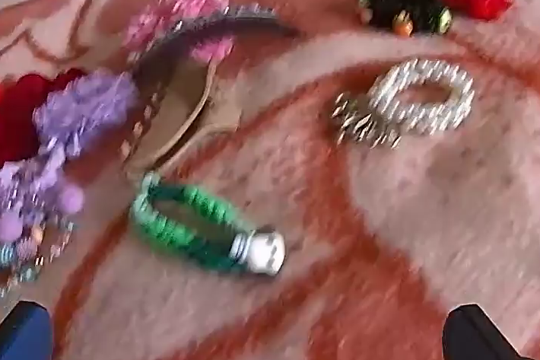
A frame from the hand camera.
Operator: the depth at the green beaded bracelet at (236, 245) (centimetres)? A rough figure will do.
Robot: 21
